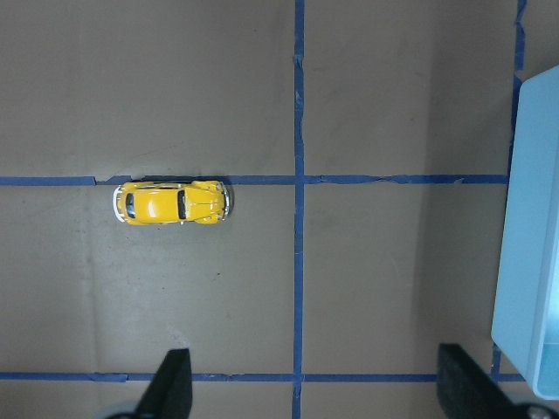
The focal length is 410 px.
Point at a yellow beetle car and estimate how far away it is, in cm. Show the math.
Position in the image: (141, 202)
Edges: (171, 183), (172, 222)
Size in the image = √((172 − 171)² + (222 − 183)²) = 39 px
Actual size ≈ 4.3 cm
Distance = focal length × actual size / size in the image = 410 × 4.3 / 39 = 45.2 cm
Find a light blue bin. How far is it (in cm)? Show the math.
Position in the image: (525, 332)
Edges: (525, 82), (525, 379)
Size in the image = 379 − 82 = 297 px
Actual size ≈ 30.1 cm
Distance = focal length × actual size / size in the image = 410 × 30.1 / 297 = 41.6 cm
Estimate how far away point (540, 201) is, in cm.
38.7
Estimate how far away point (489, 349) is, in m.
0.479
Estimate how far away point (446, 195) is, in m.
0.454
